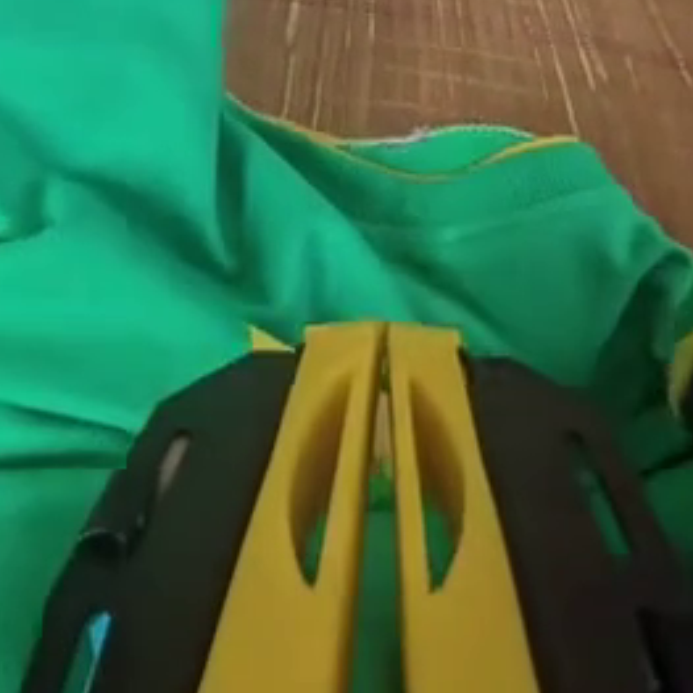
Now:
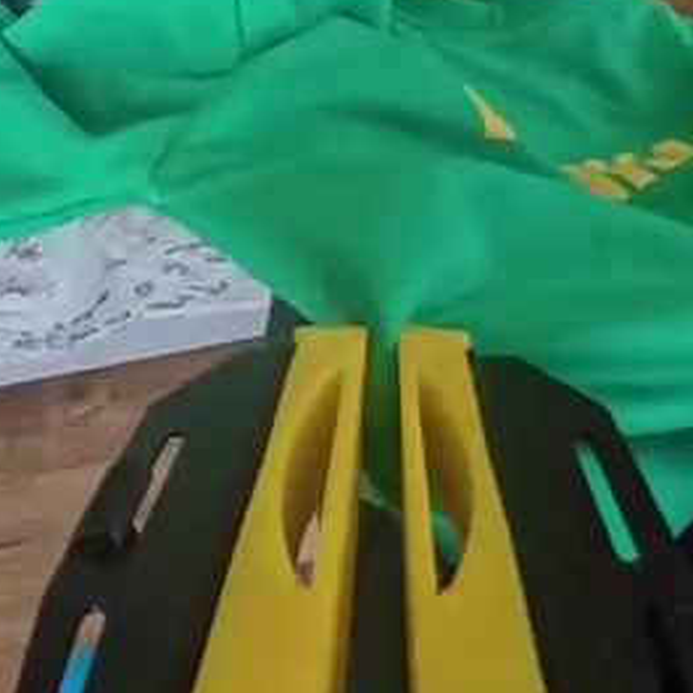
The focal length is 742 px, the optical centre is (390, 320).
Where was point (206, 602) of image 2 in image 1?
on the gripper
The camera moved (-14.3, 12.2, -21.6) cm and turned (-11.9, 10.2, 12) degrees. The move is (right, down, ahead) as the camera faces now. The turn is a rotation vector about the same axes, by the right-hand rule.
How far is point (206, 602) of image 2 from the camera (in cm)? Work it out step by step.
Same point in image 1: it moves with the camera, so can't triangulate
Depth ≈ 7.6 cm
